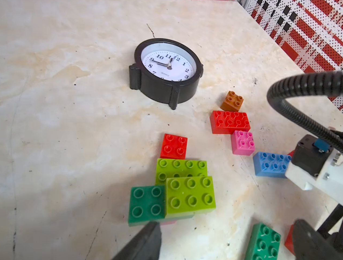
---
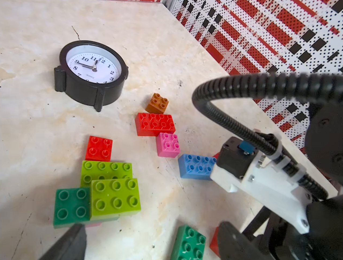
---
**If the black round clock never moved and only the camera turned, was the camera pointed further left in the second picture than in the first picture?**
no

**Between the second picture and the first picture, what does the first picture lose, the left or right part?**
right

